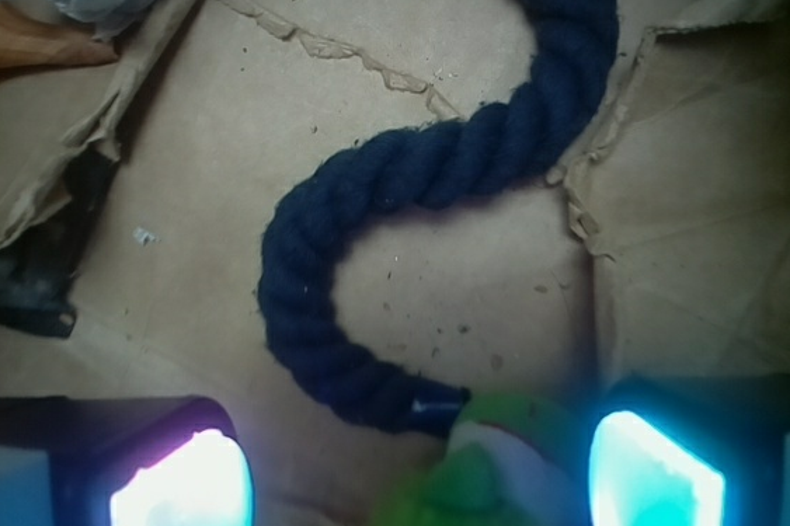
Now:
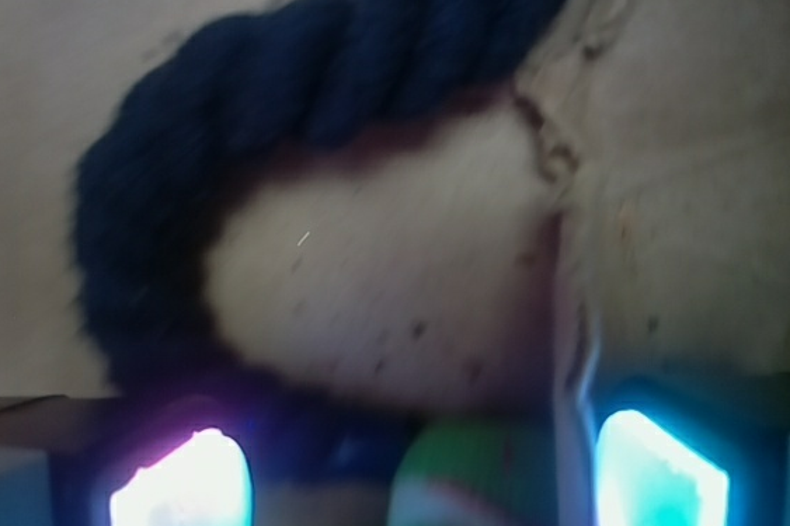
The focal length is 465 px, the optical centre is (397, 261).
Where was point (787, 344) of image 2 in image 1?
[724, 367]
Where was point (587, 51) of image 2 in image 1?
[591, 160]
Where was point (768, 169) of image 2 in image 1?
[711, 244]
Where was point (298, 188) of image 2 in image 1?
[397, 226]
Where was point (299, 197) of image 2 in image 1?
[397, 231]
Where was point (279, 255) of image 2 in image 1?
[379, 268]
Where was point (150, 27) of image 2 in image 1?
[316, 113]
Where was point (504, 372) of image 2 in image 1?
[521, 365]
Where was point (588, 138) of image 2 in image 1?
[589, 213]
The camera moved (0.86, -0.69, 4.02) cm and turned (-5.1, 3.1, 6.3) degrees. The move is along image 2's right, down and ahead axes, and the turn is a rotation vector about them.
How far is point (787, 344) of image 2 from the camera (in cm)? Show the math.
Match in image 1: (724, 367)
Lens distortion: too large to triangulate
Depth by eye ≈ 7.5 cm
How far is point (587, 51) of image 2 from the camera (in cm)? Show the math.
Match in image 1: (591, 160)
Lens distortion: small
Without the rotation = (591, 160) rotated by (5.1, -3.1, -6.3) degrees = (552, 99)
Disparity in y = 99 - 51 = 48 px
Pixels from centre = 99 - 261 = -162 px
Depth = (focal length × move down - pixels from centre × move ahead) / disparity = (465 × (-0.69) - (-162) × 4.02) / 48 = (-320.85 - (-651.24)) / 48 = 330.39 / 48 = 6.9 cm
